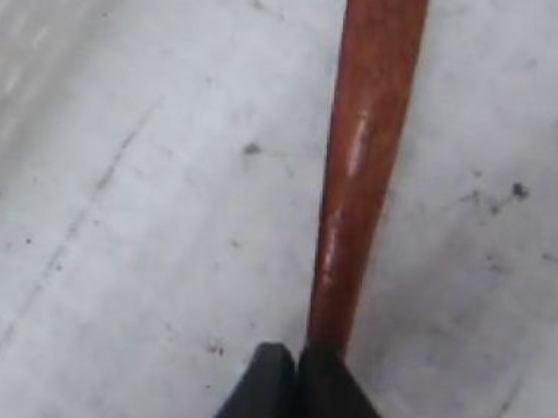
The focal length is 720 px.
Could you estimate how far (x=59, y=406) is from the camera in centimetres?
14.4

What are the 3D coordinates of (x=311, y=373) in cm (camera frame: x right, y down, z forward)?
(0.5, 2.3, 10.3)

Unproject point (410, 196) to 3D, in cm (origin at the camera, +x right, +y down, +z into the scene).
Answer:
(2.5, -0.2, 13.6)

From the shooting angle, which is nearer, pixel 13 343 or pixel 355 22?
pixel 355 22

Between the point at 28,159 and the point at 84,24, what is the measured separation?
2.9 cm

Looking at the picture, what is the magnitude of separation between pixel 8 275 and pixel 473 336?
0.091 meters

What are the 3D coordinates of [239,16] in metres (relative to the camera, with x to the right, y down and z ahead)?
(-0.008, -0.036, 0.138)

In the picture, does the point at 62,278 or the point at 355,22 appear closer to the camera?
the point at 355,22

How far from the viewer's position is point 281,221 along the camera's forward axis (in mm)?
139

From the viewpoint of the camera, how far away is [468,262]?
0.136 m

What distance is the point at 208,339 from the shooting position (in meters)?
0.141

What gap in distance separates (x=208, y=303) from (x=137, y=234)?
1.9 centimetres

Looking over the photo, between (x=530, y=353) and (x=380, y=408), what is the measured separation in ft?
0.097

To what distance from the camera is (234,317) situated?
140 mm

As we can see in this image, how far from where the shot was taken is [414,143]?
0.136 metres

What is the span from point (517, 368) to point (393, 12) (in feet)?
0.225

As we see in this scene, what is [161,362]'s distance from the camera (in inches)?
5.58

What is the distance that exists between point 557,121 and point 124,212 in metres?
0.083

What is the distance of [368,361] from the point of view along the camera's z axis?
0.138 metres

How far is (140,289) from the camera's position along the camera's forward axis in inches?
5.58
